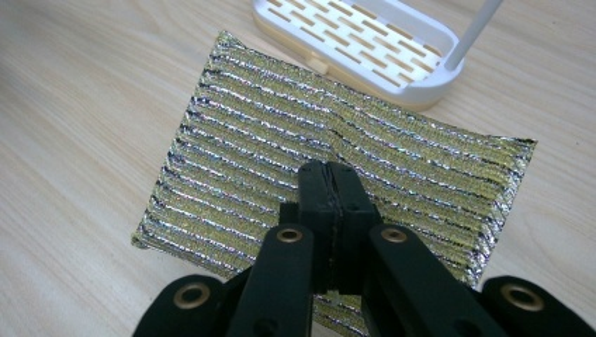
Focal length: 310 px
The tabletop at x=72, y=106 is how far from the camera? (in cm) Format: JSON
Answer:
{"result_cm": 21.4}
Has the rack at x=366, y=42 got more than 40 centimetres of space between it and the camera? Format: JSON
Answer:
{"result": false}
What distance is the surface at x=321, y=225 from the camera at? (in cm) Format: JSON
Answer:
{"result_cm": 8.0}
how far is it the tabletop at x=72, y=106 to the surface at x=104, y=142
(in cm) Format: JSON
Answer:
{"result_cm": 4.3}
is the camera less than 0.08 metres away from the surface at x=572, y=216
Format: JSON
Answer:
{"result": false}
